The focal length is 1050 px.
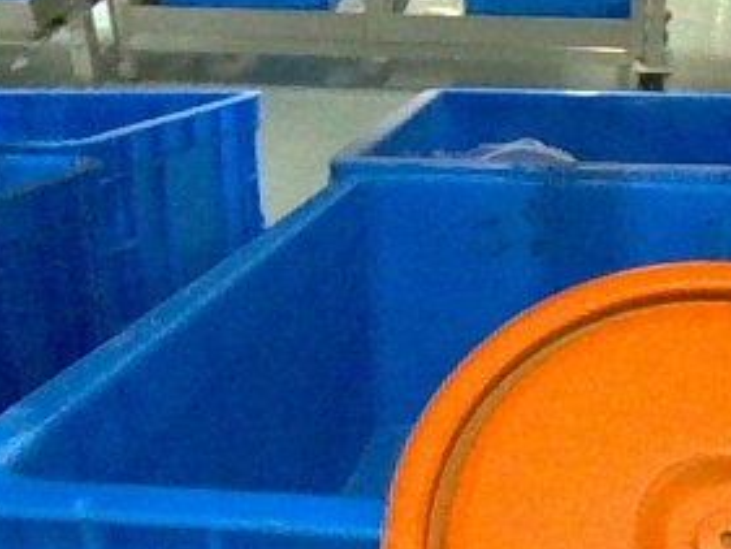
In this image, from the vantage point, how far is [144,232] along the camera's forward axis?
2.684ft

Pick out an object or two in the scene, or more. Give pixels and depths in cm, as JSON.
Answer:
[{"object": "crate", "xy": [188, 524], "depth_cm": 21.0}]

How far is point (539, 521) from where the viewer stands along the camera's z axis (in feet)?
0.208

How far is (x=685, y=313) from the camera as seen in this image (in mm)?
69

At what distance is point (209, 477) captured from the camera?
0.364 m

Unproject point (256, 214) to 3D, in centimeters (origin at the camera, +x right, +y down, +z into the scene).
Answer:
(-10.4, -5.6, 107.7)

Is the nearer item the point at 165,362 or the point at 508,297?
the point at 165,362

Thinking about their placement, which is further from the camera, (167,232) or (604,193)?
(167,232)

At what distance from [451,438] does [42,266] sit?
22.96 inches

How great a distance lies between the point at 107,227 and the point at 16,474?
0.520 meters

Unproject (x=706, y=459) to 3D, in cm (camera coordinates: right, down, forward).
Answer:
(2.1, 1.1, 6.3)

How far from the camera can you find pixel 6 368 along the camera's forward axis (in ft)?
1.891

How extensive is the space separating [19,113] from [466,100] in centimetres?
46.5

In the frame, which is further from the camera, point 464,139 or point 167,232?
point 464,139

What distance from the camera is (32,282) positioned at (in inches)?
24.05

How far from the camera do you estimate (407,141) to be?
0.835m

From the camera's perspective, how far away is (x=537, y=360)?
6.9cm
